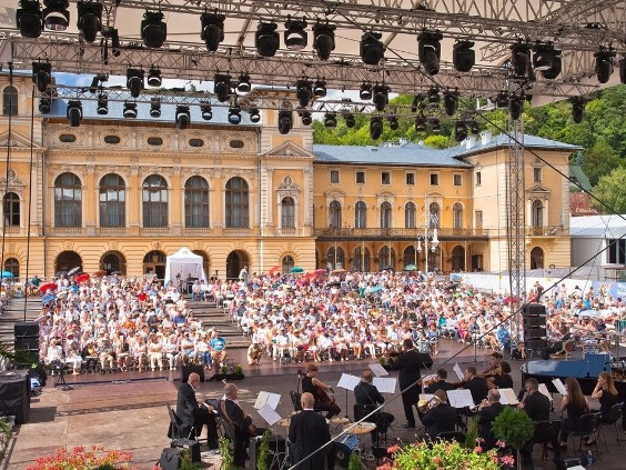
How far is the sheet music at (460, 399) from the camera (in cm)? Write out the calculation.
Edge pixels: (447, 398), (472, 398)
True size ≈ 31.2 cm
Size in the image = 472 − 447 = 25 px
Focal length ≈ 700 px
Depth = focal length × true size / size in the image = 700 × 31.2 / 25 = 873.6 cm
